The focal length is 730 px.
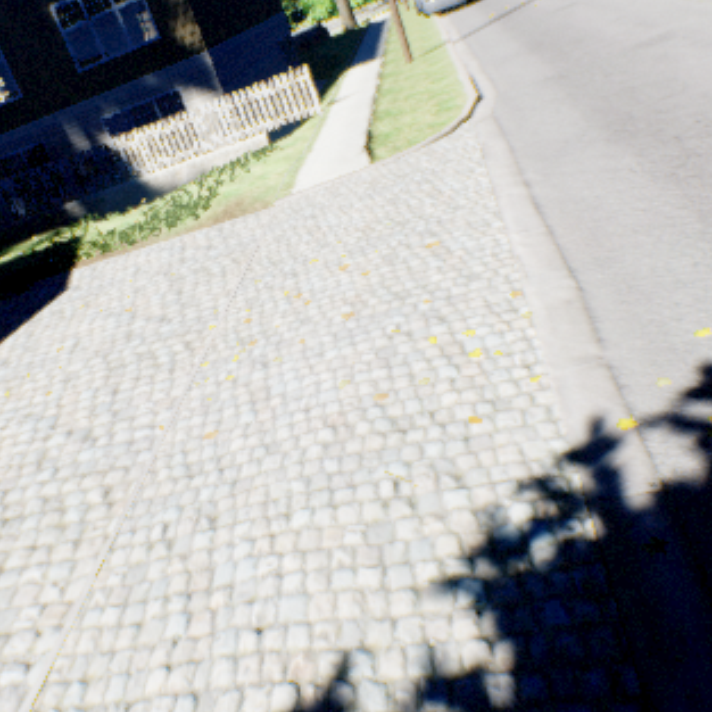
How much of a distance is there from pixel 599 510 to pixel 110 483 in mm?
3707

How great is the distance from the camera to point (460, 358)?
19.4 feet

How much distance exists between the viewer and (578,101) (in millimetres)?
11415

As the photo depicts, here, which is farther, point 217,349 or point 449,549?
point 217,349

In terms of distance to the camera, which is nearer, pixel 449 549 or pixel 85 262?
pixel 449 549

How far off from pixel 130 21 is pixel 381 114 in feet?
79.9

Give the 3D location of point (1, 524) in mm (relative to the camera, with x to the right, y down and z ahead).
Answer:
(-2992, 1411, 5861)

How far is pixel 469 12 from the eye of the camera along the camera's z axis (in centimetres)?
2740

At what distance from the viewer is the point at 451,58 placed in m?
18.7

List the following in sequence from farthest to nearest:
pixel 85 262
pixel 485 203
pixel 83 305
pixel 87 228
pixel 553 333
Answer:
1. pixel 87 228
2. pixel 85 262
3. pixel 83 305
4. pixel 485 203
5. pixel 553 333

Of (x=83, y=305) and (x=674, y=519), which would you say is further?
(x=83, y=305)

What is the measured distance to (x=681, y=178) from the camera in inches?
303

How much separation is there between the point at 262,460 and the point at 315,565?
1.28 metres

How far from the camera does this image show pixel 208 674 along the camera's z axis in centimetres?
390

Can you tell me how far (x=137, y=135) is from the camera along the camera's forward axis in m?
18.9

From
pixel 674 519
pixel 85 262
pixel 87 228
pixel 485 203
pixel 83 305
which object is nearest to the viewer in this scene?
pixel 674 519

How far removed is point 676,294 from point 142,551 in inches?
170

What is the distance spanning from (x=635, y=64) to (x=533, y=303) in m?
7.81

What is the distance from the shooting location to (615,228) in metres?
7.18

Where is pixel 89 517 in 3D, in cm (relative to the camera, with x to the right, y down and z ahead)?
(-210, 125, 558)

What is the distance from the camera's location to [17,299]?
12271mm

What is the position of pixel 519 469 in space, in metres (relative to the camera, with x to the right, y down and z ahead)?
(0.92, 0.65, 4.66)

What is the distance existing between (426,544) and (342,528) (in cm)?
54
